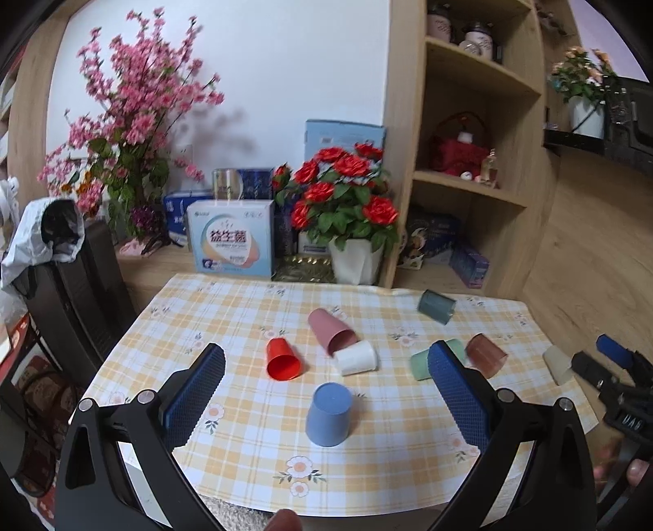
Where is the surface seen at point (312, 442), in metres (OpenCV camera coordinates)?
(-0.019, 0.273, 0.334)

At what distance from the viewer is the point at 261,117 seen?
2.703 feet

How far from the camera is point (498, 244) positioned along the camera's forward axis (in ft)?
2.429

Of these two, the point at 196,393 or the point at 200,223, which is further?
the point at 200,223

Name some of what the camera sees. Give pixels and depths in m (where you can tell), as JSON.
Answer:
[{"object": "desk", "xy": [244, 449], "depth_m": 0.308}, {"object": "red cup", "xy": [283, 360]}, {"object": "blue cup", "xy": [328, 414], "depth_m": 0.287}]

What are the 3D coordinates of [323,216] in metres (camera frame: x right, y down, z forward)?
(-0.004, -0.126, 0.570)

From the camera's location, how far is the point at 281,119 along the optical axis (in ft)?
2.713

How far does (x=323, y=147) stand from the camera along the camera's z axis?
0.806 metres

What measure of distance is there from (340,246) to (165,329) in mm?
485

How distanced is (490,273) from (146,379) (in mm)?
1078

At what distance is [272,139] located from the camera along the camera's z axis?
86.7 cm

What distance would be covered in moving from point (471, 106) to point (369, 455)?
1.152m

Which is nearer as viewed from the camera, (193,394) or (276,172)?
(193,394)

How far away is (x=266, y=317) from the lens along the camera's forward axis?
60.2cm

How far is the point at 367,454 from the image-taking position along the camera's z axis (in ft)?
1.042

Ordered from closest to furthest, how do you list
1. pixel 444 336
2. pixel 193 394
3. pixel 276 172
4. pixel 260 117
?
pixel 193 394
pixel 444 336
pixel 276 172
pixel 260 117

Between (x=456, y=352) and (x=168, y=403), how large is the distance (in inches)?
19.97

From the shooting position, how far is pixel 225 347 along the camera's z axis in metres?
0.498
